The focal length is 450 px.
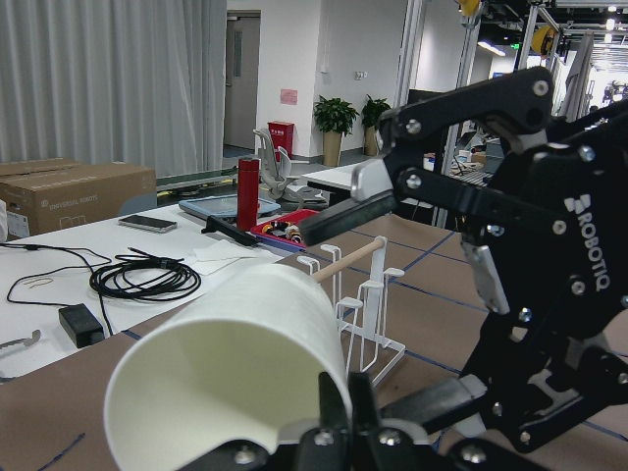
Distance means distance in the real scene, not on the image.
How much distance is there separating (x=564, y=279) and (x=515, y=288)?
20 mm

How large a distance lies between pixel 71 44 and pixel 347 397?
3931 mm

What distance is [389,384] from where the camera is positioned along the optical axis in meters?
0.638

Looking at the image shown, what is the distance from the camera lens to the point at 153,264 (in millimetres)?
1099

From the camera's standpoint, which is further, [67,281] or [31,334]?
[67,281]

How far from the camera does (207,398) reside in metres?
0.198

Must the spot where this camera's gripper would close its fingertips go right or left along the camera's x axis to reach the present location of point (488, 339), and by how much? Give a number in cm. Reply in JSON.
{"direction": "right", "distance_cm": 5.9}

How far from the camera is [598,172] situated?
0.169m

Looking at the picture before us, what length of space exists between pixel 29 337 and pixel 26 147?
118.78 inches

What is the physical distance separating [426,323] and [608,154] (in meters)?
0.677

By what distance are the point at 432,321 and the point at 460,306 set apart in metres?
0.099

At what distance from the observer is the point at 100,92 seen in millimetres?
3580

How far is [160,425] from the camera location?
176 millimetres

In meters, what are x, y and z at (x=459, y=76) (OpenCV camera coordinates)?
(0.547, -0.618, 1.740)

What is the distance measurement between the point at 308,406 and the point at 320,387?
0.063m

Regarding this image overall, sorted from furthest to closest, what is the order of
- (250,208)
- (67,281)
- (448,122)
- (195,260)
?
(250,208) → (195,260) → (67,281) → (448,122)

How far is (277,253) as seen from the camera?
1.253 m

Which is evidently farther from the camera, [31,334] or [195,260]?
[195,260]

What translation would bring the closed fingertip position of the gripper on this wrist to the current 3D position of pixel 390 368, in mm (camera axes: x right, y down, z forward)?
(96, 135, 509)

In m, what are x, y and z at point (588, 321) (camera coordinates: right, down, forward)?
(0.110, 0.034, 0.183)

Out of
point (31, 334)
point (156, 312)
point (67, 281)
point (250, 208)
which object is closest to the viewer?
point (31, 334)

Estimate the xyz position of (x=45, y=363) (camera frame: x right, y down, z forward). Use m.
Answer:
(-0.435, 0.203, 0.730)

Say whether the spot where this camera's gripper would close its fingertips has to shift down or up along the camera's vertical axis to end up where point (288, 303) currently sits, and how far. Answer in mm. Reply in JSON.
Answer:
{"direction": "up", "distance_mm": 33}

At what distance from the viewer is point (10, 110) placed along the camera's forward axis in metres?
3.092

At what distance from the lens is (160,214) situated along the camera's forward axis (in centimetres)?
148.9

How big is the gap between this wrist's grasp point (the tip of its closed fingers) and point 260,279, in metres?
0.059

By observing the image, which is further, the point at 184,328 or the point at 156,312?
the point at 156,312
